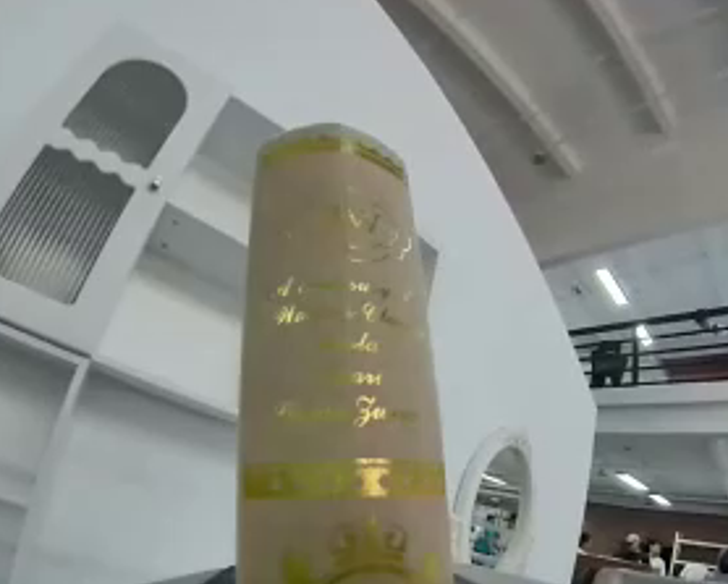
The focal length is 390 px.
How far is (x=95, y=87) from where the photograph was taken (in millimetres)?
637

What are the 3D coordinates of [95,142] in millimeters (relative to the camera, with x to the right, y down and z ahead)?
(-464, -287, 616)

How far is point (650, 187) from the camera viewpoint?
484.6cm

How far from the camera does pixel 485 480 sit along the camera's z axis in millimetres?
1560

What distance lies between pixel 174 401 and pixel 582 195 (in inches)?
239.74

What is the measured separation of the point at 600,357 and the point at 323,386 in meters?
5.50

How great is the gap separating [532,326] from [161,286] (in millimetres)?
1737

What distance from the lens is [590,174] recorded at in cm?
547.5

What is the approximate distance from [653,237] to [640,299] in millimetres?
1085

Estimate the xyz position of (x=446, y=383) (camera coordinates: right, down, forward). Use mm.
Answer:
(301, 323, 1388)

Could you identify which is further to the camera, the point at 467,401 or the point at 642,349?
the point at 642,349

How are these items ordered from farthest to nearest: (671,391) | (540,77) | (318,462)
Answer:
(540,77) > (671,391) > (318,462)

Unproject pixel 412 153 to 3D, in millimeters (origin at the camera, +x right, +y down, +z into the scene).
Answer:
(196, -560, 1605)

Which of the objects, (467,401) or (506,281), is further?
(506,281)

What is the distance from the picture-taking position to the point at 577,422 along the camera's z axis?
2.13m

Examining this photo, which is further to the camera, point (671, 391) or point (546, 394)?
point (671, 391)

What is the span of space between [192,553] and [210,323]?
21.95 inches

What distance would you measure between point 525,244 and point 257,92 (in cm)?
153.7

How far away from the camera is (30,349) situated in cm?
49.5

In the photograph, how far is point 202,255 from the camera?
2.738 ft

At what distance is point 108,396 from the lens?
0.72 m

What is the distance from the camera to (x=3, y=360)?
1.932 feet

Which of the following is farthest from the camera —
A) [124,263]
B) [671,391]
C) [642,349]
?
[642,349]
